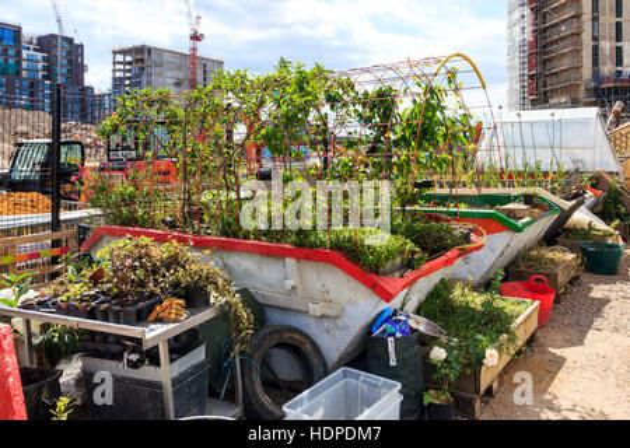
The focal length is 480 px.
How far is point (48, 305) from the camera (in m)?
3.315
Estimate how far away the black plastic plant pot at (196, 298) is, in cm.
332.0
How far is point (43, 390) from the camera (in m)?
3.080
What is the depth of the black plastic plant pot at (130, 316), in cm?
297.7
